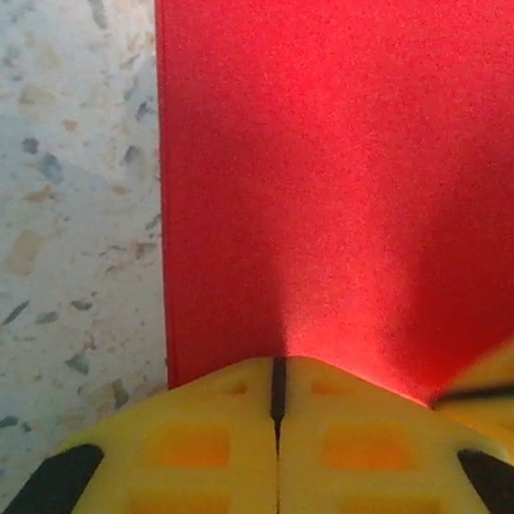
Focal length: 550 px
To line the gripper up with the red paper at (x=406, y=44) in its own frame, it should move 2.0 cm right and 5.3 cm up.
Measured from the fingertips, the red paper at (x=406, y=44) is 6.0 cm away.
